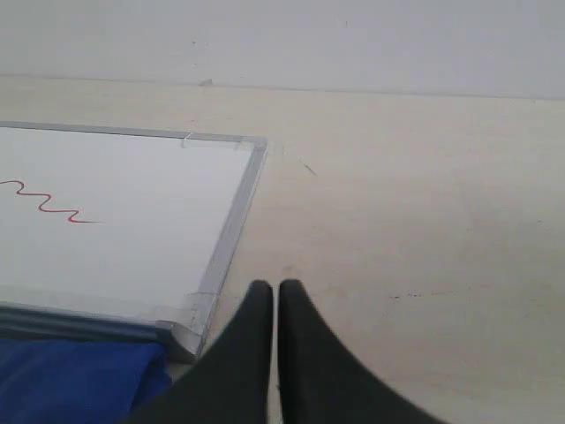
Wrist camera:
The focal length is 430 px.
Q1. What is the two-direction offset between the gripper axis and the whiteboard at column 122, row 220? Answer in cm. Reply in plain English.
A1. The sideways and vertical offset from the gripper's axis to the whiteboard at column 122, row 220 is 14.7 cm to the left and 9.6 cm down.

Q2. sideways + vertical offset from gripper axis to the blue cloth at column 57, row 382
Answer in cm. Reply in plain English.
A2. The sideways and vertical offset from the gripper's axis to the blue cloth at column 57, row 382 is 12.9 cm to the left and 12.0 cm down.

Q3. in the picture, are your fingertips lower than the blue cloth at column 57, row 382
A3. No.

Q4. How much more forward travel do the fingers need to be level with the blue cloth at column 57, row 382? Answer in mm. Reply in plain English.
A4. Ignoring sideways offset, the blue cloth at column 57, row 382 is ahead of the fingertips along the tool axis by 102 mm.

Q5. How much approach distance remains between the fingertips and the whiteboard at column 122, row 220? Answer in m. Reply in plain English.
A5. The remaining forward travel before the fingers are even with the whiteboard at column 122, row 220 is 0.280 m.

